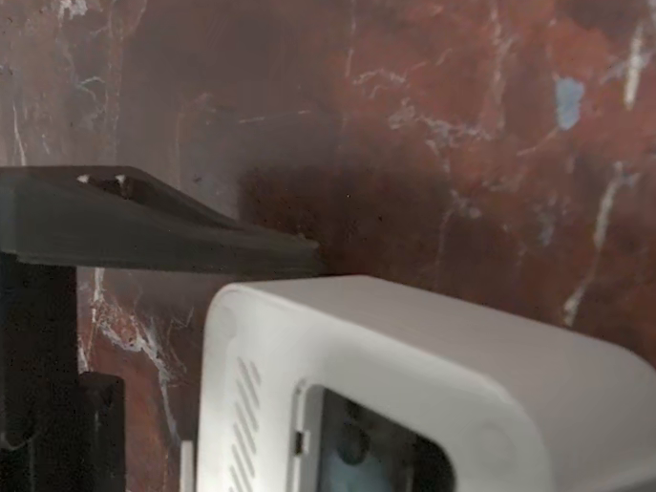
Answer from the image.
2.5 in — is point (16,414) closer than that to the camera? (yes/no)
no
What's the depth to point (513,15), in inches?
5 in.
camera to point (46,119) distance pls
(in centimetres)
33 cm or so.
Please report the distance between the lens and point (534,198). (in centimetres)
That's 14 cm.
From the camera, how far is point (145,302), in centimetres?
Around 26 cm.
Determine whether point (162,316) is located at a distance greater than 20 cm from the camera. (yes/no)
yes
